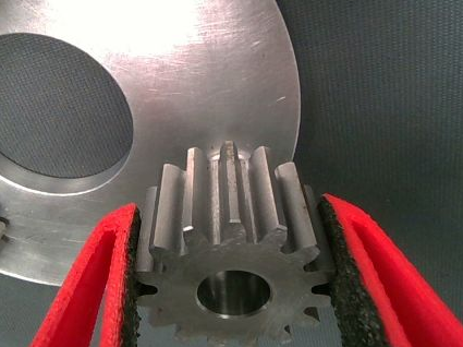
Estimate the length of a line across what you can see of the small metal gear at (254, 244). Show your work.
Real span ≈ 3.8 cm
Opposite edges: (138, 244), (326, 244)
Apparent span = 326 − 138 = 188 px
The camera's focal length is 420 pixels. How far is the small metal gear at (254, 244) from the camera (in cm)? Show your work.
Depth = focal length × real span / apparent span = 420 × 3.8 / 188 = 8.5 cm
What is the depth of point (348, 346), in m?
0.076
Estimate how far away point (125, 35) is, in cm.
9.9
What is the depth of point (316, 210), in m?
0.092
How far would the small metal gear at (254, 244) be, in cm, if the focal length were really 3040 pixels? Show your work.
Depth = focal length × real span / apparent span = 3040 × 3.8 / 188 = 61.4 cm
